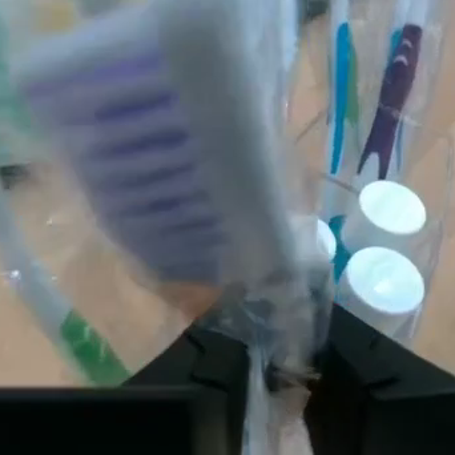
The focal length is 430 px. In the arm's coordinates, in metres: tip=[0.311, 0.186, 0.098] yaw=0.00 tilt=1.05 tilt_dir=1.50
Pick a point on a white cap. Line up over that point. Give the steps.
White cap: at (383, 288)
Spot straight below the gripper: (222, 412)
Error right in the image ≈ 0.034 m
Error up in the image ≈ 0.005 m
Image right, in the arm's axes = (cos(yaw), sin(yaw)) = (cos(0.00), sin(0.00)) = (1.000, 0.000)
Image up, in the arm's axes = (-sin(yaw), cos(yaw)) = (0.000, 1.000)
Move = error right × image right + error up × image up = 0.034 × (1.000, 0.000) + 0.005 × (0.000, 1.000) = (0.034, 0.005) m
New position = tip + move = (0.311, 0.186) + (0.034, 0.005) = (0.345, 0.191) m
Length of the move = √(0.034² + 0.005²) = 0.034 m
Lined up before moving (within 0.02 m)? 0.034 ≥ 0.02, so no
